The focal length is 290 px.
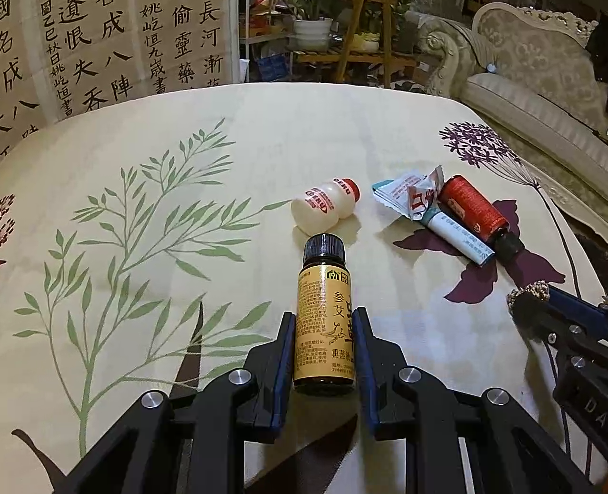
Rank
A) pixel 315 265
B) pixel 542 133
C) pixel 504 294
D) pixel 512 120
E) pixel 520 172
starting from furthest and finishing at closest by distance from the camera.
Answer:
pixel 512 120 → pixel 542 133 → pixel 520 172 → pixel 504 294 → pixel 315 265

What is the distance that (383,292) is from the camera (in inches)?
5.81

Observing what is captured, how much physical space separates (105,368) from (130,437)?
8.3 centimetres

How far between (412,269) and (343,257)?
0.052m

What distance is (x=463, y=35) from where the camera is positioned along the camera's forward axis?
3.337 feet

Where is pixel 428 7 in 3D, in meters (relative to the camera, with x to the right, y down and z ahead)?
(1.251, -2.532, 2.076)

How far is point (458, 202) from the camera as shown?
0.179 meters

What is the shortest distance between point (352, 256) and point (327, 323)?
2.57 inches

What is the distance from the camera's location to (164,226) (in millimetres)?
176

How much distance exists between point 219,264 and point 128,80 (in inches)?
32.61

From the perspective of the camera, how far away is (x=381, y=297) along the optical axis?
0.478 ft

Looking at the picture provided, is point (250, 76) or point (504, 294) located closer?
point (504, 294)

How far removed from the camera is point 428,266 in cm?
15.9

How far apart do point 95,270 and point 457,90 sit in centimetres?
164.1

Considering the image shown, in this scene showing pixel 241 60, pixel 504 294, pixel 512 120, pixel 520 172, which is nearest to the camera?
pixel 504 294

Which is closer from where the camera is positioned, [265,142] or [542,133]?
[265,142]

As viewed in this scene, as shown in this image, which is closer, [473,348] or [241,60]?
[473,348]

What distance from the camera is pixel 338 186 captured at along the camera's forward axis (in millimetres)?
166

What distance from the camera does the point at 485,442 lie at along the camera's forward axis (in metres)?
0.051

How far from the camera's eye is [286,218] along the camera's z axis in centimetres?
18.1

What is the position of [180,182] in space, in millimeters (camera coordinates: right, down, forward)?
(-94, -49, 205)

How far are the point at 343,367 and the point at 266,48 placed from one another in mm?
1401

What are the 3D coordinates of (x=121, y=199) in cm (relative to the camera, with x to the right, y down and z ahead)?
(-14.3, -3.7, 19.3)
